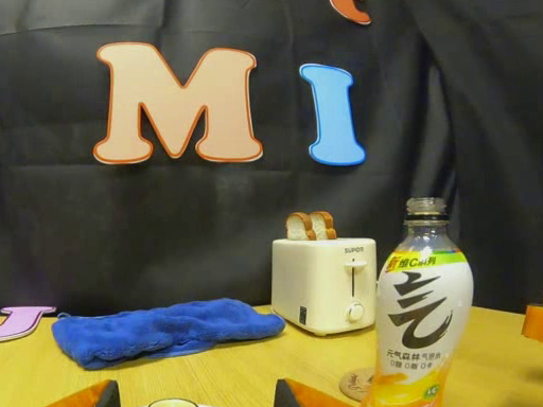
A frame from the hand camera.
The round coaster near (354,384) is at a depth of 29 centimetres.
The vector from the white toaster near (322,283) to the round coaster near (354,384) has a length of 20 centimetres.
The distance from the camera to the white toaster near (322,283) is 47 centimetres.
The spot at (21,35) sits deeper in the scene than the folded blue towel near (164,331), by 12 centimetres.
